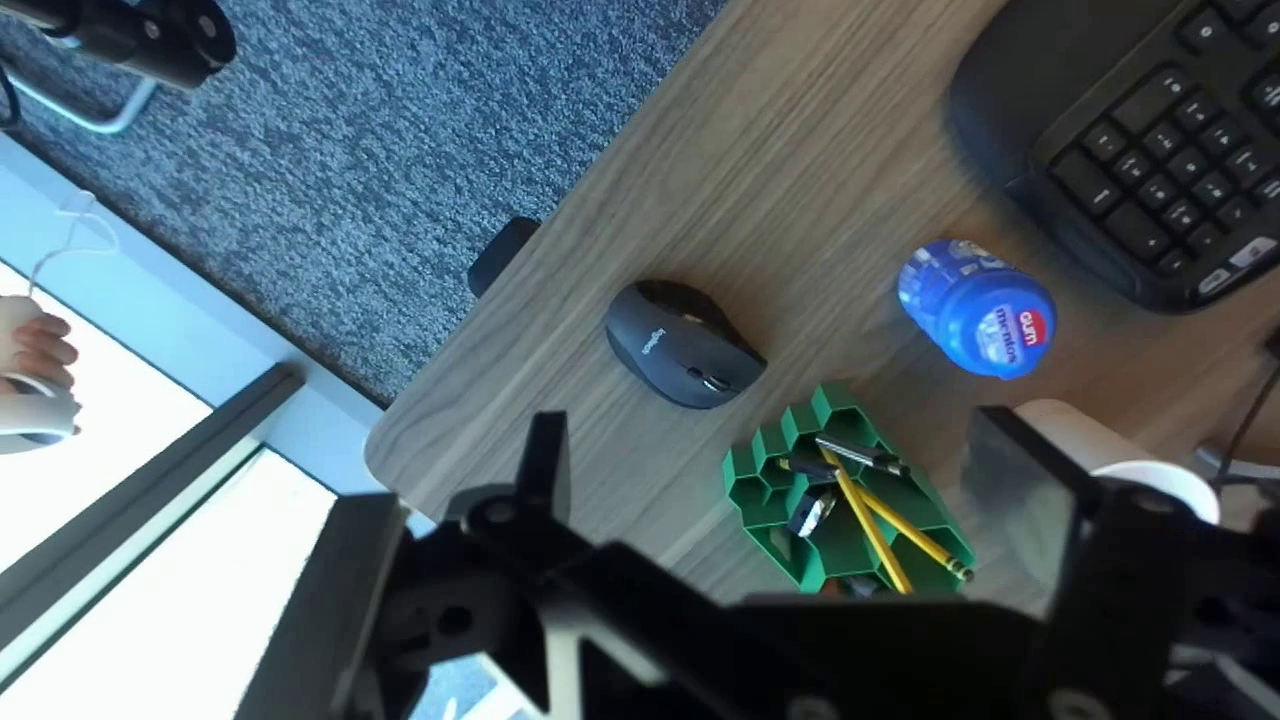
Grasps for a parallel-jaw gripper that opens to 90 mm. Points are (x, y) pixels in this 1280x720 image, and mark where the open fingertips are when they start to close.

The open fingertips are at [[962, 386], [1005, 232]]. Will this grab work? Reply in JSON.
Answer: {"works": true}

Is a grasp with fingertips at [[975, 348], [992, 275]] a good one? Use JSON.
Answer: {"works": false, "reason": "too_narrow"}

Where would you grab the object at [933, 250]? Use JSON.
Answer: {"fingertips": [[928, 363], [1037, 255]]}

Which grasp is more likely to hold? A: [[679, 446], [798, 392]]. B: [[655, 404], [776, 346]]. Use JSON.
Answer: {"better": "B", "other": "misses"}

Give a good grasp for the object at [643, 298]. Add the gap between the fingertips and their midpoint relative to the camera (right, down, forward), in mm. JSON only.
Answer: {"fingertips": [[644, 391], [723, 291]], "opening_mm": 87, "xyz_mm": [29, -11, 479]}

